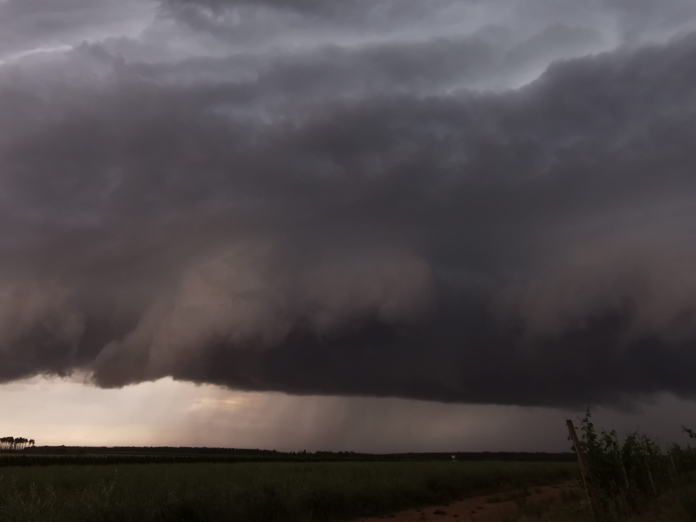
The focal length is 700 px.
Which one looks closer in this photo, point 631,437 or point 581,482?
point 581,482

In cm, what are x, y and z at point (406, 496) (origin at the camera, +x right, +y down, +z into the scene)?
(288, 1288, 4023)

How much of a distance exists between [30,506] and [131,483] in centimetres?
1394

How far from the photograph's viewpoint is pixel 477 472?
5814cm

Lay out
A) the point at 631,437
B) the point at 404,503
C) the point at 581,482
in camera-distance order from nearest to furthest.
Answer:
the point at 581,482, the point at 631,437, the point at 404,503

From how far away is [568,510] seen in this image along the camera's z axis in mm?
27985

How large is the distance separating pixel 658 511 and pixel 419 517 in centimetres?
1102

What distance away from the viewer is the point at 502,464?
259ft

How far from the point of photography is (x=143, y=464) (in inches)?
2842

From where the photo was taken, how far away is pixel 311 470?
52.6 m

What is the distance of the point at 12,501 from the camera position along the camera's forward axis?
792 inches

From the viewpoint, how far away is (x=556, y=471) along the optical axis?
2819 inches

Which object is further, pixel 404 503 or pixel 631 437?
pixel 404 503

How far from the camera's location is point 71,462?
73922 millimetres

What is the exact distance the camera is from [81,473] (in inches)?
1801

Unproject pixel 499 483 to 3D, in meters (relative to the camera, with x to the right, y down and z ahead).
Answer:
(10.84, 16.54, 55.86)

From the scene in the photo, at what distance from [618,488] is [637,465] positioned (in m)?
4.50

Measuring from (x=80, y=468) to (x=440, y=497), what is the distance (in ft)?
96.6

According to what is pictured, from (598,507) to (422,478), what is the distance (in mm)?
24175

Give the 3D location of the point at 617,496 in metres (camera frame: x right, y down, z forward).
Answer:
(9.30, 8.30, 27.20)

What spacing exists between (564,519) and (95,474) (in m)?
31.4

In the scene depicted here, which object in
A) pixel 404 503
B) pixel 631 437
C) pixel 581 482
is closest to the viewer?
pixel 581 482
